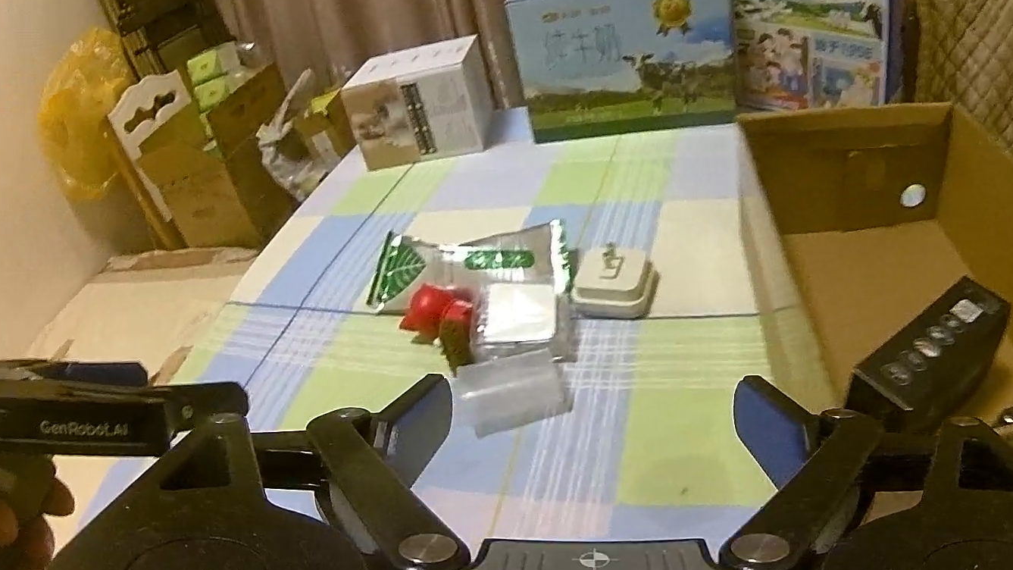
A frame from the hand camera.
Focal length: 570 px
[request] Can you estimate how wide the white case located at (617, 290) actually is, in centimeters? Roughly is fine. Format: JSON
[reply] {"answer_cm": 7}
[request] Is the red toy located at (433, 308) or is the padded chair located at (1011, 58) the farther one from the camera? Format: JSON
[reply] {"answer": "padded chair"}
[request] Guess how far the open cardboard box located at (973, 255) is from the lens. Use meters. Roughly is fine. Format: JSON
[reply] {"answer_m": 0.42}
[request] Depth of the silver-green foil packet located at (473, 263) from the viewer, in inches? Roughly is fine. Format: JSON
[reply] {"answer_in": 20}
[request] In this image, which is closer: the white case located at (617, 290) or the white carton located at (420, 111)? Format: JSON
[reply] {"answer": "white case"}
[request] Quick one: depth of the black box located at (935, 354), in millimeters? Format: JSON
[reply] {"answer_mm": 281}
